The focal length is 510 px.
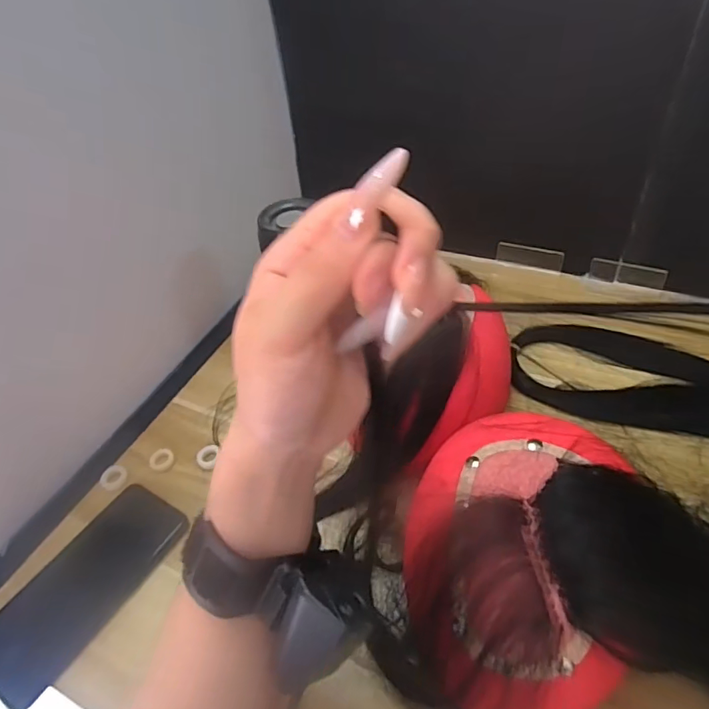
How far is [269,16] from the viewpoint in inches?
22.21

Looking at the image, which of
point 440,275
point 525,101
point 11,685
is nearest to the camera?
point 440,275

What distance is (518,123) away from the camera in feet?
2.015

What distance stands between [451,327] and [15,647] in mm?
402

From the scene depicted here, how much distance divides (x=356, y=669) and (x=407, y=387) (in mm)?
196

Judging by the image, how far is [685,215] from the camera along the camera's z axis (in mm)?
550

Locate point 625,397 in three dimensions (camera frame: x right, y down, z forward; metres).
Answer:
(0.259, 0.040, 0.487)

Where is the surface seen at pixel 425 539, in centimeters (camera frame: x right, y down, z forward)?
(4.5, 11.8, 32.9)

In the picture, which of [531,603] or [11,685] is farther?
[11,685]

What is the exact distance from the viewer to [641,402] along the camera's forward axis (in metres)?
0.484

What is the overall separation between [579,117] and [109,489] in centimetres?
63.7

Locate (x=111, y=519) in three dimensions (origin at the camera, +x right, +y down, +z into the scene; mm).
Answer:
(-210, 143, 442)

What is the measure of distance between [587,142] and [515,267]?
6.42 inches

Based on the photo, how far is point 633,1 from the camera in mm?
515

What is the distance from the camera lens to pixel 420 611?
32.5 centimetres

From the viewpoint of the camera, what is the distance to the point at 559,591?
27.8 centimetres

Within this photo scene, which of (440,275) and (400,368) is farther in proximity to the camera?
(400,368)

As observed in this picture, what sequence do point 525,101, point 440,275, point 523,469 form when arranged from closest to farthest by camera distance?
point 440,275, point 523,469, point 525,101

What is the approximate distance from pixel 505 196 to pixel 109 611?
60.6 cm

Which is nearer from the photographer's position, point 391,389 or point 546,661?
point 546,661

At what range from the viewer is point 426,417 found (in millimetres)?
412

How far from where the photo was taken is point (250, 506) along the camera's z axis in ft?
0.738

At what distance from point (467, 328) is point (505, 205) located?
0.303 metres
